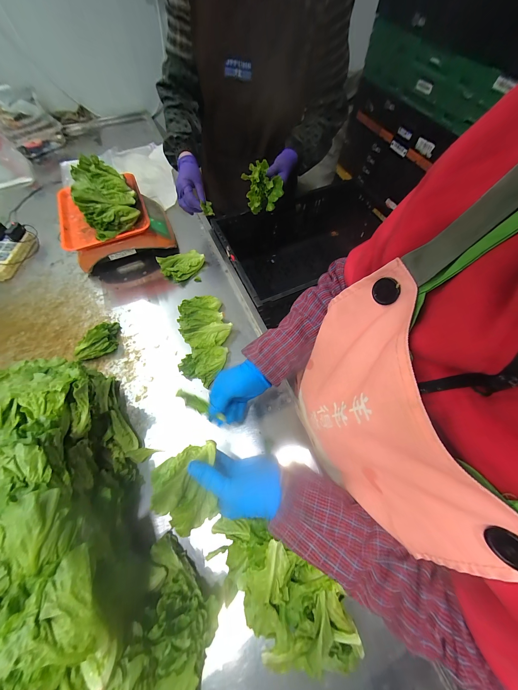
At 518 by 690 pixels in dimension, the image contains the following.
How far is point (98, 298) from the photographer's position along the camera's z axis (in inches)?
27.29

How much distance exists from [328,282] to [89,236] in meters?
0.69

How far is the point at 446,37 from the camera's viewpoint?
0.61 metres

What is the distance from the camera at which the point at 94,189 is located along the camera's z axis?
59.4 cm

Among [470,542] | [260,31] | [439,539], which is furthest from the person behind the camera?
[260,31]

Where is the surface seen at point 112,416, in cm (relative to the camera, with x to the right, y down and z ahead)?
(-30.6, 15.0, 49.1)

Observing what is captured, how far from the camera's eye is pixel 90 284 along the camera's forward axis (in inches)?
28.68

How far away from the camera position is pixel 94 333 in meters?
0.56

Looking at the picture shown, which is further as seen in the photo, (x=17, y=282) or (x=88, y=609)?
(x=17, y=282)

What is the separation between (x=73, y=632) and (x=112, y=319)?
60.4 centimetres

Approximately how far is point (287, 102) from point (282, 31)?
22.7cm

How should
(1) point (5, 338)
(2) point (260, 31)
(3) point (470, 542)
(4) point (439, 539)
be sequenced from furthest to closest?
(1) point (5, 338) > (2) point (260, 31) > (4) point (439, 539) > (3) point (470, 542)

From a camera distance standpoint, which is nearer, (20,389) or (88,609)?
(88,609)

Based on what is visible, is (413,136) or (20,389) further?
(413,136)

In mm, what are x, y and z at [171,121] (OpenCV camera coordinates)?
(-233, -599, 630)

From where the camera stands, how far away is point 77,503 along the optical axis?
1.077 ft

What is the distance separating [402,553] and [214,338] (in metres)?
0.49

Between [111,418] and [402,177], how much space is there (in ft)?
3.88

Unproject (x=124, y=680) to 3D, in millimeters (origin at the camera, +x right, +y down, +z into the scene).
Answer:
(-159, 398, 278)

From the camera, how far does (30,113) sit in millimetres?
983

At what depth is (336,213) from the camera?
39.26 inches

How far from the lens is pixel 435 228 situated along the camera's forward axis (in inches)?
7.52

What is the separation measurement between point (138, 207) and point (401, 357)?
0.79 meters
